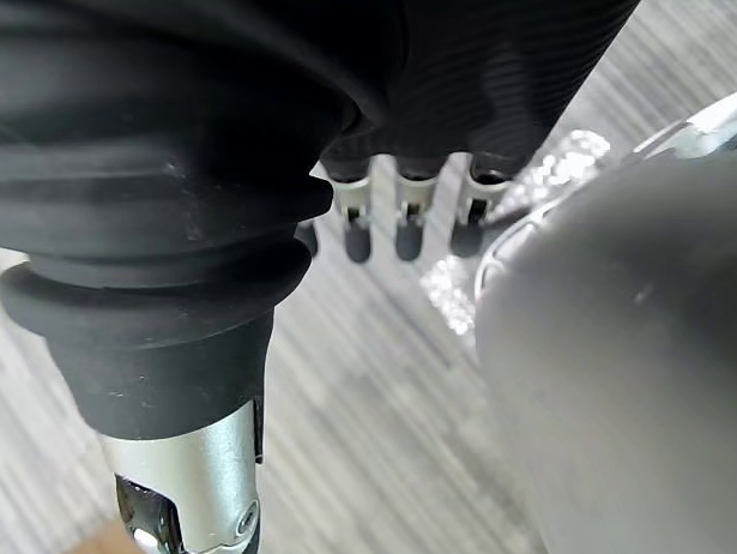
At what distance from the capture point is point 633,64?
53.0 cm

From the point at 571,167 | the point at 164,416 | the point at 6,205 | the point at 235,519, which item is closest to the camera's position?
the point at 6,205

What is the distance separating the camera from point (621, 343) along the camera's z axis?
0.151 meters

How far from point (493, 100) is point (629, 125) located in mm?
599

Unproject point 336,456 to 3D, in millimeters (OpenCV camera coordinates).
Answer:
(-60, 334, 658)

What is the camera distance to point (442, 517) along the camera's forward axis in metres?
0.628

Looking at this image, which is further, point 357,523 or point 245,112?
point 357,523

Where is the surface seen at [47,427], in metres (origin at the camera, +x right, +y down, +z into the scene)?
(-0.790, 0.370, 0.851)

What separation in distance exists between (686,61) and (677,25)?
0.167 ft

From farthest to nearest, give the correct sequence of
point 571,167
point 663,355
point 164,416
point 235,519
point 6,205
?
point 571,167, point 663,355, point 235,519, point 164,416, point 6,205

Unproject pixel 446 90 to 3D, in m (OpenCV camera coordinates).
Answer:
(0.016, -0.039, 0.079)

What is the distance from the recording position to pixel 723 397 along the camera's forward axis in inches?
4.28

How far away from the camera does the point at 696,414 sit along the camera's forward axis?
0.374 feet

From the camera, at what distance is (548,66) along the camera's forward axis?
74 mm

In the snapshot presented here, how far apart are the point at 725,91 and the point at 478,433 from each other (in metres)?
0.604

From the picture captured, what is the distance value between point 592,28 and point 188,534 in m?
0.139

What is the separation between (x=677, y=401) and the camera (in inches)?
4.74

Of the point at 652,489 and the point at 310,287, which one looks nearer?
the point at 652,489

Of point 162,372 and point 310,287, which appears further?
point 310,287

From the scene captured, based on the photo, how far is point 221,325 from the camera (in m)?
0.062

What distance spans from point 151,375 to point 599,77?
67.8 cm

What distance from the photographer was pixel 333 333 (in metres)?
0.631

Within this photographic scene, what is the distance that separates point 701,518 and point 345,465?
600 millimetres
